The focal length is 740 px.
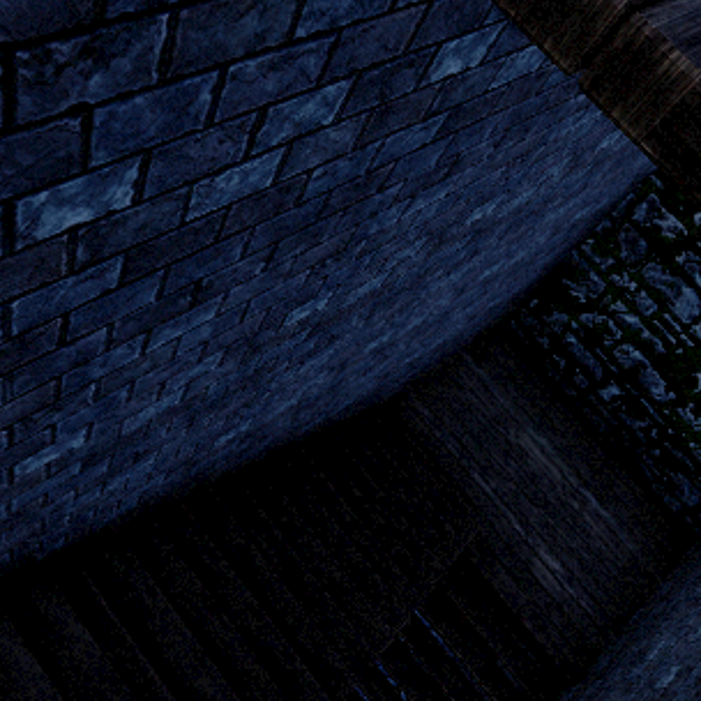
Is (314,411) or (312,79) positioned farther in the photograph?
(314,411)

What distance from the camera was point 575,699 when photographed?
8266 mm

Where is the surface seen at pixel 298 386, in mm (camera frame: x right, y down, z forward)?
(-388, 268, 5191)

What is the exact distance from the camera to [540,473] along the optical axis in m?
10.1

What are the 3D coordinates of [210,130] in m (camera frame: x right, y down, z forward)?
(-0.36, -0.55, 1.91)

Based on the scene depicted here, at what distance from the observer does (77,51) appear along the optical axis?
54.6 inches

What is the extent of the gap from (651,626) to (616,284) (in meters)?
4.12

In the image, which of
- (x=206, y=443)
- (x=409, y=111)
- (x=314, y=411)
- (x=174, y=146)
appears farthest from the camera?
(x=314, y=411)

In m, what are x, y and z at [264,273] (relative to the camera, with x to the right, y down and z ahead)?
(-0.36, -0.30, 2.97)

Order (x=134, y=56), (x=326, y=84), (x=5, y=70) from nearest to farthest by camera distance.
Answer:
(x=5, y=70) < (x=134, y=56) < (x=326, y=84)

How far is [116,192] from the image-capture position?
1.82 meters

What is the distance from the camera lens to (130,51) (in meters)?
1.49

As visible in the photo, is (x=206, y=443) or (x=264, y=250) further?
(x=206, y=443)

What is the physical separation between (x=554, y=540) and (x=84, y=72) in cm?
923

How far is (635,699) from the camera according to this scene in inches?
290

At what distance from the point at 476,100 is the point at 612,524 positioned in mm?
8283

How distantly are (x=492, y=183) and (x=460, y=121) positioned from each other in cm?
123

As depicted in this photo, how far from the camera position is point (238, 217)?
2416 mm

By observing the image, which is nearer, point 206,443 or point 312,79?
point 312,79

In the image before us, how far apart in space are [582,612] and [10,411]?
27.9 feet

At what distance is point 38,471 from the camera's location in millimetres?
2933

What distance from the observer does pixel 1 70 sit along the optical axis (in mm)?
1285

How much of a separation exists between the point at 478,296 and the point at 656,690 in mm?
4187
